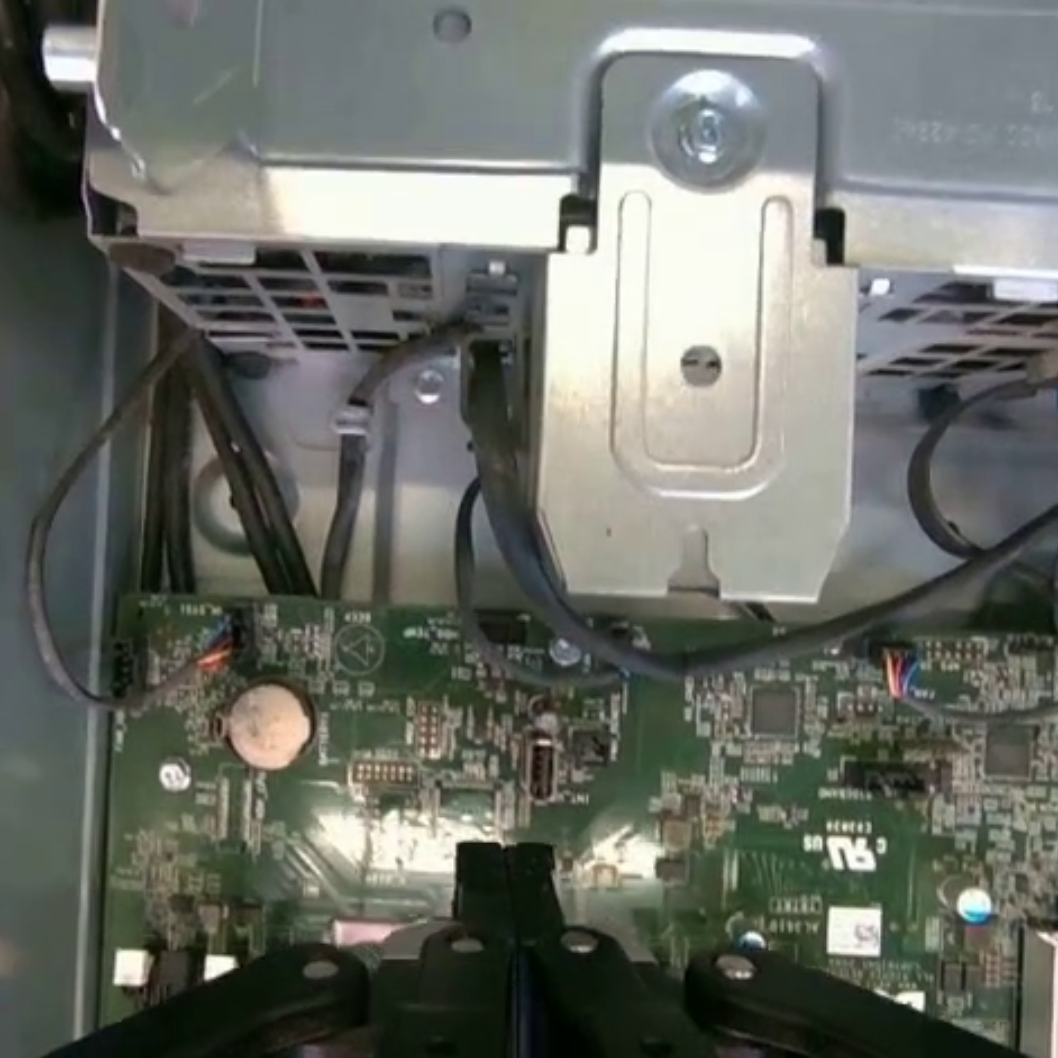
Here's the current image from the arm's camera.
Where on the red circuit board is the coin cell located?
The board is green; the cell is near its upper left.
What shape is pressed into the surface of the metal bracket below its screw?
A U-shaped groove is pressed into the surface of the bracket.
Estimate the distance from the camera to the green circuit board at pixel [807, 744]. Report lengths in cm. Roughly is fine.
22cm
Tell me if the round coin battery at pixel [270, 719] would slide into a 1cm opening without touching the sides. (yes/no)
no
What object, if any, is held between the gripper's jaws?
Nothing; the jaws are closed and empty.
